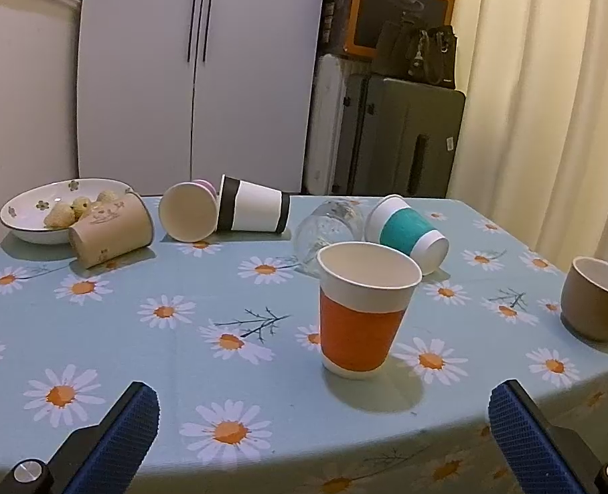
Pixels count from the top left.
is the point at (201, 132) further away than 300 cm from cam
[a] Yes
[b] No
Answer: b
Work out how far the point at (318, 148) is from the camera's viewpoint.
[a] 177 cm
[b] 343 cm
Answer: a
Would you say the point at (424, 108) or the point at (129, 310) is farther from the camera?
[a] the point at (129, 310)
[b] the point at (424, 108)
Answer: b
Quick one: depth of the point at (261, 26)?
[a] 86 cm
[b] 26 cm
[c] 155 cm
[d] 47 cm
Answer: c
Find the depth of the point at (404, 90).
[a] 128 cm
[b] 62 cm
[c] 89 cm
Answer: a
